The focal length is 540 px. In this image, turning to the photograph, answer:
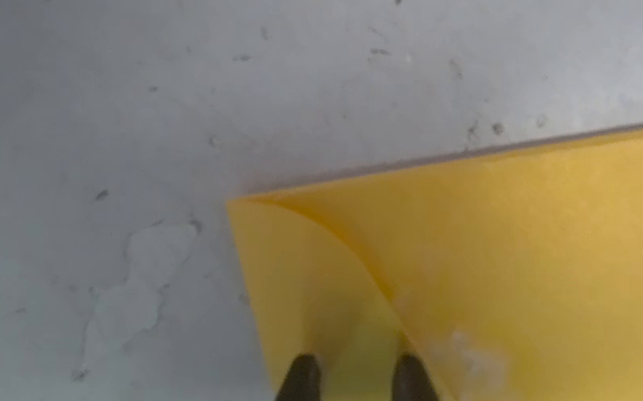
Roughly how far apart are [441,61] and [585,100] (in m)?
0.024

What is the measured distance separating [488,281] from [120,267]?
0.066m

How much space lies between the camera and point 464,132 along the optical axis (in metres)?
0.088

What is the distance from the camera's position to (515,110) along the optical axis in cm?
8.6

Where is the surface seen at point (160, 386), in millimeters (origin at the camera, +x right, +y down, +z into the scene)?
(-31, 32, 116)

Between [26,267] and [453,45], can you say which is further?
[26,267]

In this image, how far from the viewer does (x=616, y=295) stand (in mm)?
96

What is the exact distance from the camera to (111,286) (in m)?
0.108

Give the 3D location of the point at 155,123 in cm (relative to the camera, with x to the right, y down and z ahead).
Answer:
(-2.8, -1.3, 9.3)

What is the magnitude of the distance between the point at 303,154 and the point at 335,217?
0.038 ft

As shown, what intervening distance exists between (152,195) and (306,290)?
1.24 inches

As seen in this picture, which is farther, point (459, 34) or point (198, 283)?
point (198, 283)

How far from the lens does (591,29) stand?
0.258 feet

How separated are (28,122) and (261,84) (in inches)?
1.62

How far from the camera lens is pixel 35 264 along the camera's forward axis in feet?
0.352

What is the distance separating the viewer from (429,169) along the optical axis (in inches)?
3.57

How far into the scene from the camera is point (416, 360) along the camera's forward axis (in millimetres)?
99

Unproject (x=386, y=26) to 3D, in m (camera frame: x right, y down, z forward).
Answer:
(0.010, -0.026, 0.082)

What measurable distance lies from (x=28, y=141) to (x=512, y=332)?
0.091m

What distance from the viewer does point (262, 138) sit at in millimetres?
92

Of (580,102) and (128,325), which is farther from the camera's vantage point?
(128,325)
